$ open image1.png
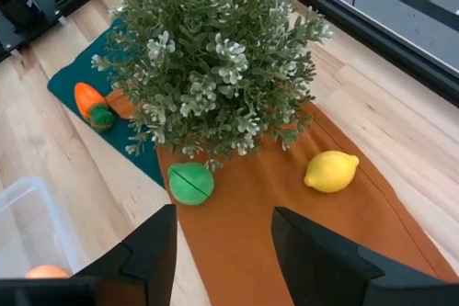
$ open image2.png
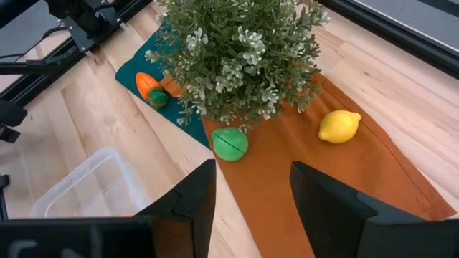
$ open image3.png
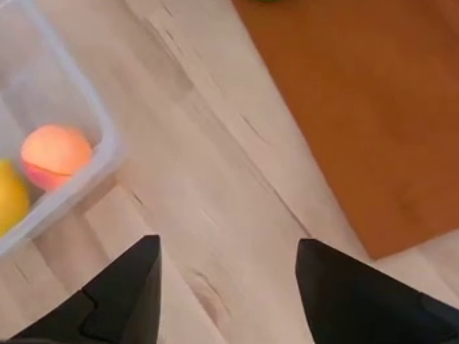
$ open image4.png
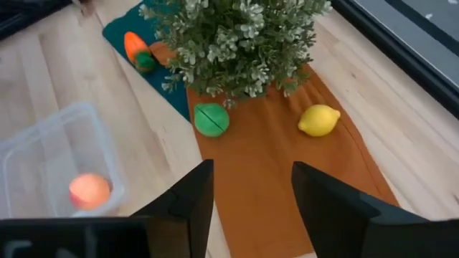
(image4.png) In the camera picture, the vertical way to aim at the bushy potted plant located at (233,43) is up.
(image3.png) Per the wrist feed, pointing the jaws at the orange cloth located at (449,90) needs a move up.
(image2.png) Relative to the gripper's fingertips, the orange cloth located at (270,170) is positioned 5.1 centimeters to the right, 11.7 centimeters down and 20.2 centimeters forward.
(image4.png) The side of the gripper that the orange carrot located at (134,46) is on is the left.
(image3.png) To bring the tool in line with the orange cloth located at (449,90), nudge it right.
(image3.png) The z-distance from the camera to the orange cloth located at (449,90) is 26.1 centimeters.
